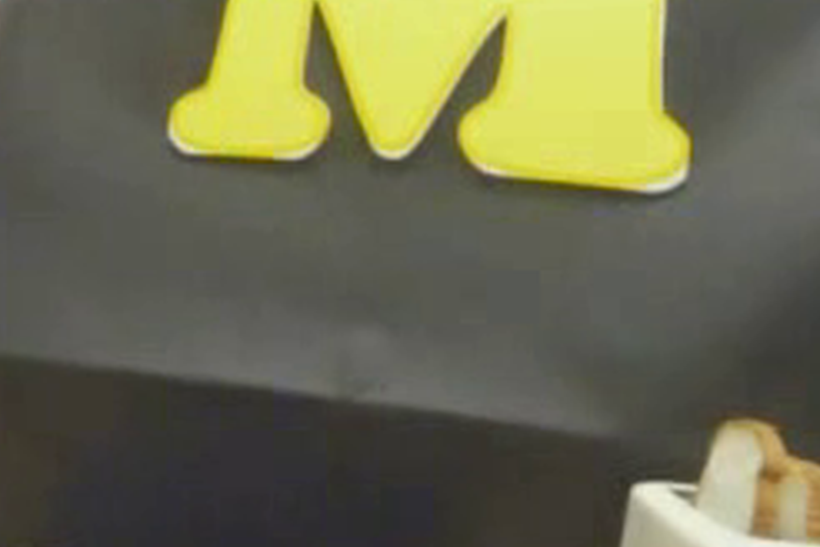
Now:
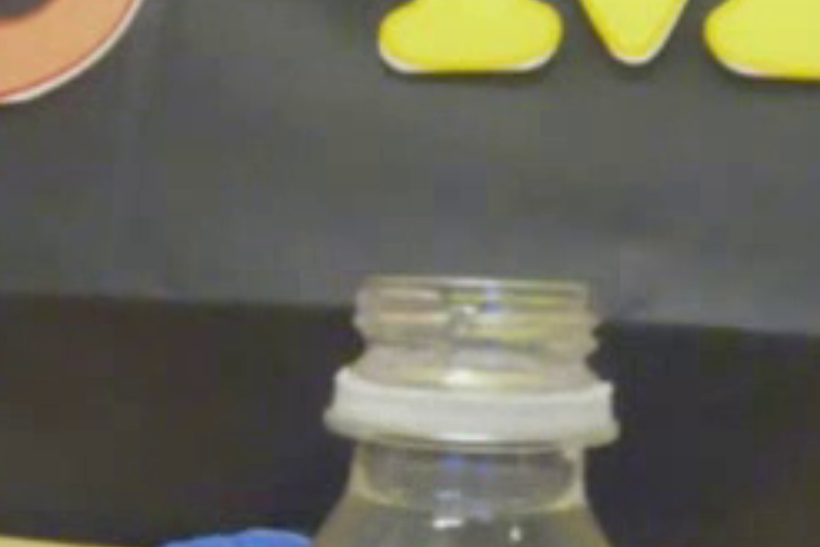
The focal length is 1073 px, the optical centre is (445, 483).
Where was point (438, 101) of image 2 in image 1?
[214, 181]
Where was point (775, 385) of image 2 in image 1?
[483, 463]
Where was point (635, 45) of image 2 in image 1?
[393, 140]
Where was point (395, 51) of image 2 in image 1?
[180, 133]
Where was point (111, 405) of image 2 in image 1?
out of view
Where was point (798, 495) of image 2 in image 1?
out of view
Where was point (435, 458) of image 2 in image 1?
out of view
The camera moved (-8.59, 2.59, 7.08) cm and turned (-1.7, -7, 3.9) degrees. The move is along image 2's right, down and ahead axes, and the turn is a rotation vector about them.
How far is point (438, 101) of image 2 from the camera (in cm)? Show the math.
In image 1: (214, 181)
Lens distortion: too large to triangulate
Depth by eye ≈ 63.1 cm
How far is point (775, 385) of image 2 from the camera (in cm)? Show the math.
In image 1: (483, 463)
Lens distortion: too large to triangulate
Depth by eye ≈ 60.2 cm
